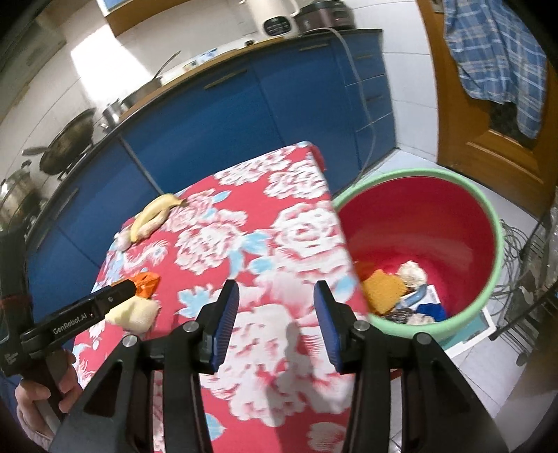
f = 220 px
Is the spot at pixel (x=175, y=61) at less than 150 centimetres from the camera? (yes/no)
Yes
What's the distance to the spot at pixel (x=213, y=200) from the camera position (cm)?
Its depth is about 38.3 centimetres.
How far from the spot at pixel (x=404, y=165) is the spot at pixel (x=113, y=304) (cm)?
About 134.2 centimetres apart.
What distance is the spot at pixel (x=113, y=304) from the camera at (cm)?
Around 14.6 centimetres.
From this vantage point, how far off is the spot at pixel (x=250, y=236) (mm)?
Maybe 277 millimetres.
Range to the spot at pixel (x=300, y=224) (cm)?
26.1 centimetres or so.
